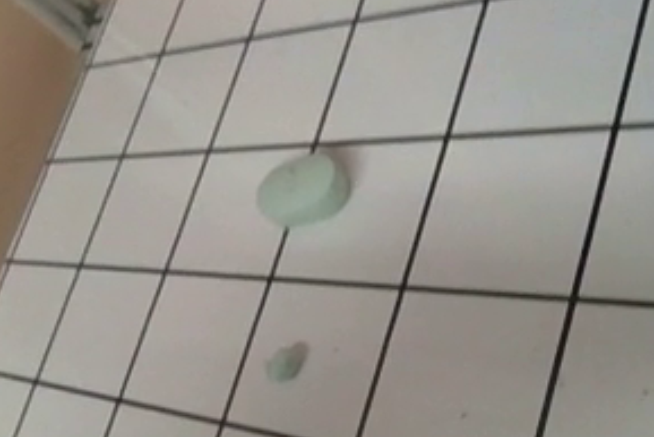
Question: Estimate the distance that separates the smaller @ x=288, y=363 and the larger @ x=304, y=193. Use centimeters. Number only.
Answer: 10.8

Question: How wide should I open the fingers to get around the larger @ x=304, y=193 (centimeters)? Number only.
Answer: 6.3

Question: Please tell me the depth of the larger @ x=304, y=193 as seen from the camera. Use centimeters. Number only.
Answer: 56.3

